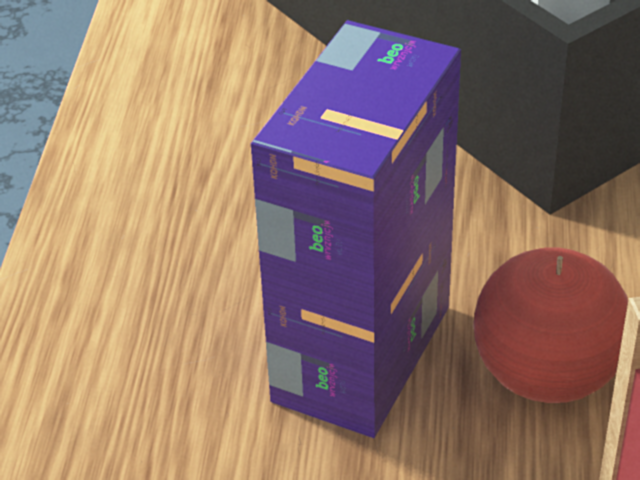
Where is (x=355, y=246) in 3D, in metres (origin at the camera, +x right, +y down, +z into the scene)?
(0.016, 0.003, 0.654)

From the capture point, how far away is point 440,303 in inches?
30.86

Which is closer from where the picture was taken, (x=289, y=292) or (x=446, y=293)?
(x=289, y=292)

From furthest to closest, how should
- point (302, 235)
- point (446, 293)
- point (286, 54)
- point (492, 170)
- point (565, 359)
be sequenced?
point (286, 54) → point (492, 170) → point (446, 293) → point (565, 359) → point (302, 235)

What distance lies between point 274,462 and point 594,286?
177mm

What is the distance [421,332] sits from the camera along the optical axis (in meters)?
0.77

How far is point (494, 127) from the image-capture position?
0.86 metres

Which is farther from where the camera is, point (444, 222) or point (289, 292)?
point (444, 222)

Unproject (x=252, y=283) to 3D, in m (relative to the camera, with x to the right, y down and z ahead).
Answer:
(-0.037, 0.024, 0.821)

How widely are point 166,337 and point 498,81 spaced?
23.4 cm

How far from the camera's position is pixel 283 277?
69.0 cm

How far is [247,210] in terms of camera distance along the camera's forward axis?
865 millimetres

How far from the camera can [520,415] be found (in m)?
0.75

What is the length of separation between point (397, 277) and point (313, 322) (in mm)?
45

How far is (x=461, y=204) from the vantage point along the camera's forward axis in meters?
0.86

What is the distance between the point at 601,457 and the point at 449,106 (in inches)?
7.38

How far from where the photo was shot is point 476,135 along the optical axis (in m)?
0.88
